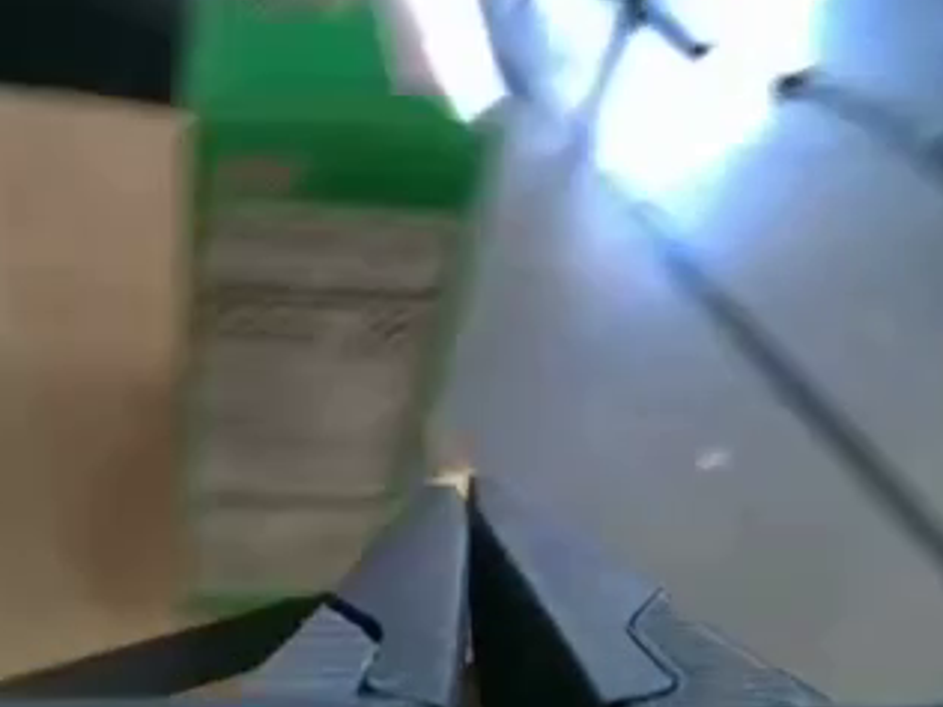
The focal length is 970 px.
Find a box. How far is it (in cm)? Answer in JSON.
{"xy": [338, 162], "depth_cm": 13.1}
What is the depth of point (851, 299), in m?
2.080
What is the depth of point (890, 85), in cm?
290.7
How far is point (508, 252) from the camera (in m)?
2.021
